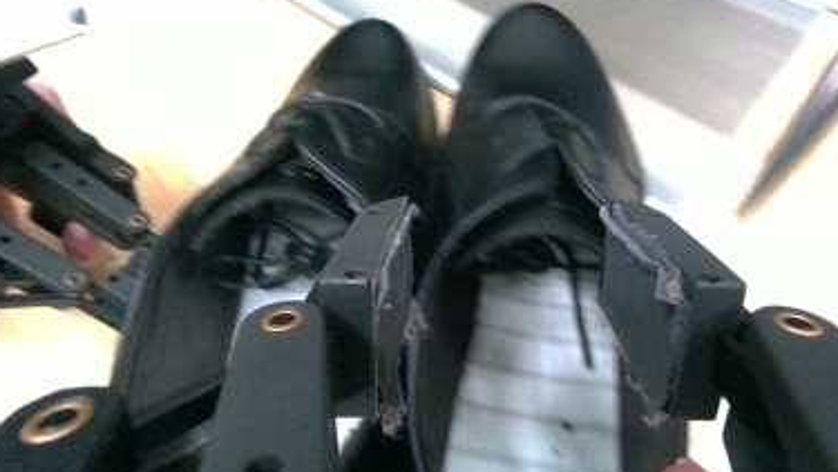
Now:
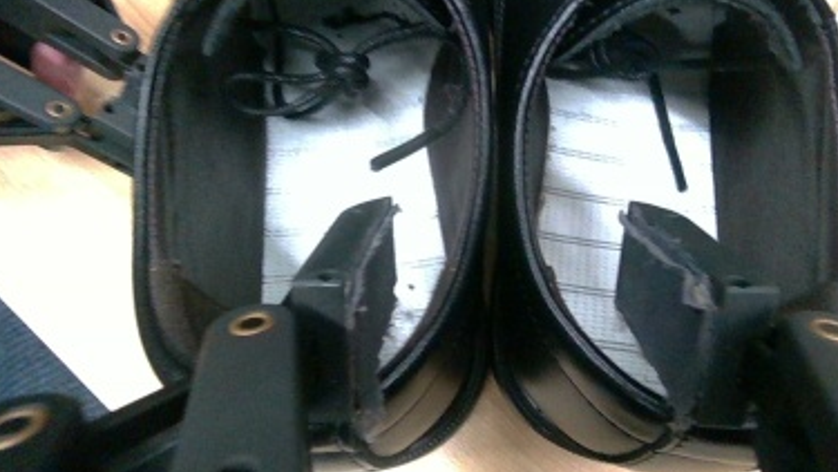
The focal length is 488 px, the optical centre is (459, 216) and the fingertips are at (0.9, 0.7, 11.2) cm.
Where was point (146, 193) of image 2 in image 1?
[128, 344]
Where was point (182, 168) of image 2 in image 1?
[162, 333]
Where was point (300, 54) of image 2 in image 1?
[276, 244]
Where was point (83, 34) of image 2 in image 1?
[107, 218]
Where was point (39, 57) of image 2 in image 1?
[69, 232]
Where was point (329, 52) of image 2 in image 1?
[296, 244]
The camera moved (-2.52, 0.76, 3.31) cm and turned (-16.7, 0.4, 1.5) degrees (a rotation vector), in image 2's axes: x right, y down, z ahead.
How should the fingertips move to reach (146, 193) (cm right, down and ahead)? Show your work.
In image 1: (128, 344)
Lens distortion: small, but there's too little parallax to triangulate reliably
Depth ≈ 12.8 cm
Right of the camera = (x - centre x) * depth / focal length = (146 - 459) * 12.8 / 488 = -8.2 cm
Down from the camera = (y - centre y) * depth / focal length = (193 - 216) * 12.8 / 488 = -0.6 cm
From the fingertips = (right, down, depth) - fingertips = (-8.2, -0.6, 12.8) - (0.9, 0.7, 11.2) = (-9.1, -1.3, 1.6) cm
Is that point where the fingertips would close? no
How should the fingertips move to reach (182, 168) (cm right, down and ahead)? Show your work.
In image 1: (162, 333)
Lens distortion: small, but there's too little parallax to triangulate reliably
Depth ≈ 14.1 cm
Right of the camera = (x - centre x) * depth / focal length = (182 - 459) * 14.1 / 488 = -8.0 cm
Down from the camera = (y - centre y) * depth / focal length = (168 - 216) * 14.1 / 488 = -1.4 cm
From the fingertips = (right, down, depth) - fingertips = (-8.0, -1.4, 14.1) - (0.9, 0.7, 11.2) = (-8.9, -2.1, 2.9) cm
Is that point where the fingertips would close? no
